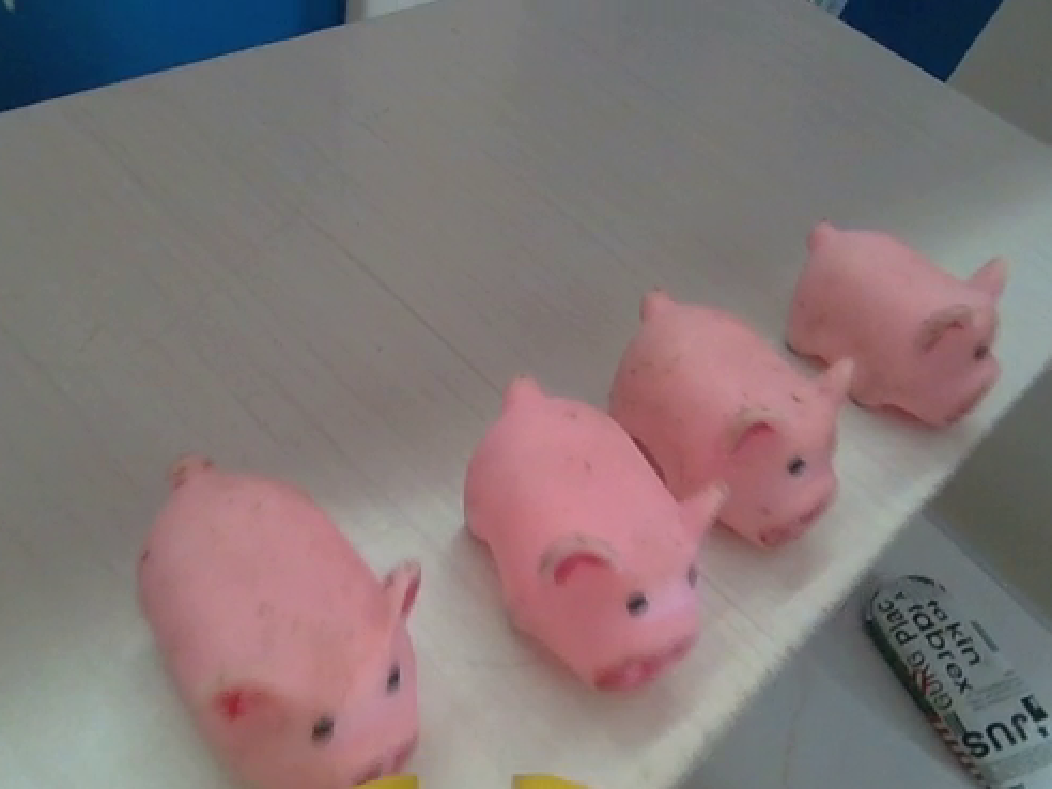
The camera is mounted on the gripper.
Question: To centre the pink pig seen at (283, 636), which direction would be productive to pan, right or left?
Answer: left

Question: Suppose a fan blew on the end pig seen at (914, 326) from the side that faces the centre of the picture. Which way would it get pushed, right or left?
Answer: right

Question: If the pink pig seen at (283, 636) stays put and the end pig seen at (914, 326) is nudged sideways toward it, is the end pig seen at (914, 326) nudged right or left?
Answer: left

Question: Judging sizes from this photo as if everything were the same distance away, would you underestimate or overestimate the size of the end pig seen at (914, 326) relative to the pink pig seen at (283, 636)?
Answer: underestimate

